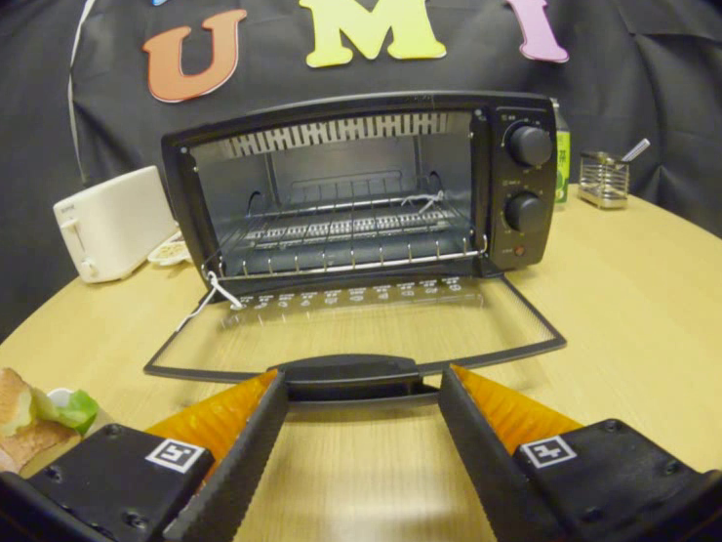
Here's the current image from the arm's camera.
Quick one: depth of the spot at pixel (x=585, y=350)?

19.0 centimeters

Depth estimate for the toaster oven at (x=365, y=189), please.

47.3 centimeters

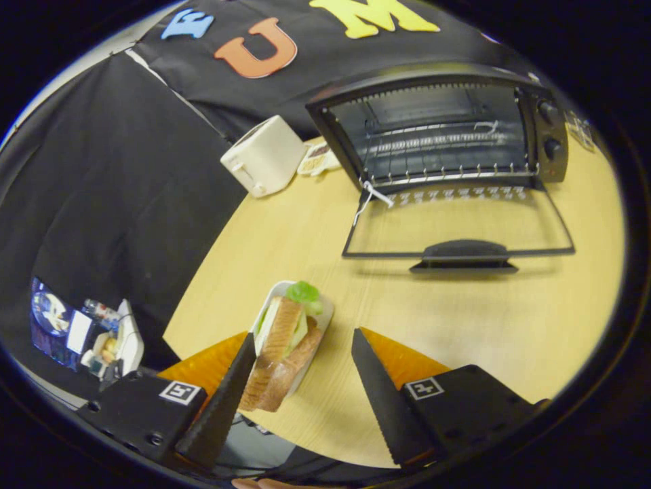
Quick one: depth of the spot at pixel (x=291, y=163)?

49.4 centimeters

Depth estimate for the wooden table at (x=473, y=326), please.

17.3 centimeters

